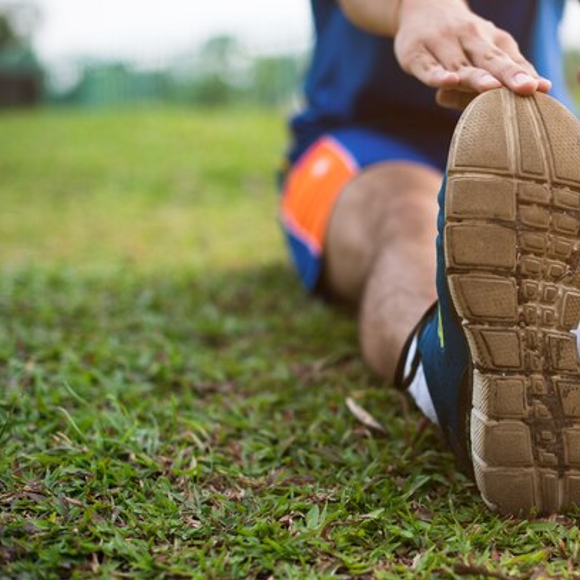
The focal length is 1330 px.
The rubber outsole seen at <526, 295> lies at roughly 93.3cm from the camera.
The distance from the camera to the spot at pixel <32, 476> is 98.4cm.
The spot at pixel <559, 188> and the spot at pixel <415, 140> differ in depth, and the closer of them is the spot at pixel <559, 188>.
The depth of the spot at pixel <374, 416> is 112.7cm.
